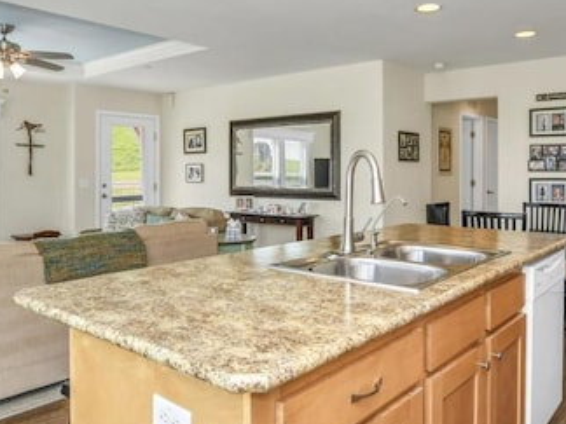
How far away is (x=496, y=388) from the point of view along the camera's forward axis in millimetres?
2015

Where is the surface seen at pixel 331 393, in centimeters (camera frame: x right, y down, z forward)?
(10, 39, 120)

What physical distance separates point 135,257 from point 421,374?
2.13m

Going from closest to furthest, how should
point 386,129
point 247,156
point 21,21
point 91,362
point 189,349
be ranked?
point 189,349
point 91,362
point 21,21
point 386,129
point 247,156

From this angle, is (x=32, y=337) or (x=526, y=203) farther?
(x=526, y=203)

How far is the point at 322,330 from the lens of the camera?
123 cm

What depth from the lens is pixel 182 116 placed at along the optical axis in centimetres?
760

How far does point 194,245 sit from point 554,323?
2138 mm

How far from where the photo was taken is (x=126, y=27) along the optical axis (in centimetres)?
406

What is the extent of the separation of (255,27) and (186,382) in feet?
11.3

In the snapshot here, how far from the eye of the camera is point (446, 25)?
405cm

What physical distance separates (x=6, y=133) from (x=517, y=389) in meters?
6.28

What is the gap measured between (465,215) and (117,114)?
499 centimetres

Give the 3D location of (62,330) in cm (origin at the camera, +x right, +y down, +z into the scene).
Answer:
(-121, 64, 300)

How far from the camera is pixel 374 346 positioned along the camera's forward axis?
135 cm

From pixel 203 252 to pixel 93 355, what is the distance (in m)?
2.28

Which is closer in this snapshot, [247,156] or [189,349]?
[189,349]

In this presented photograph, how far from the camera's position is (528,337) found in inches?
90.0

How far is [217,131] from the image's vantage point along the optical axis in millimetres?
7091

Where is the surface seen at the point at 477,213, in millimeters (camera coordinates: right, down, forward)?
(1553, 2, 4368)

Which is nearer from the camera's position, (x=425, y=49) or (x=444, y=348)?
(x=444, y=348)

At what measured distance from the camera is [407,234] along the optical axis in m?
2.92

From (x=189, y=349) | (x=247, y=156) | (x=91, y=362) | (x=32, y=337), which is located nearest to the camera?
(x=189, y=349)
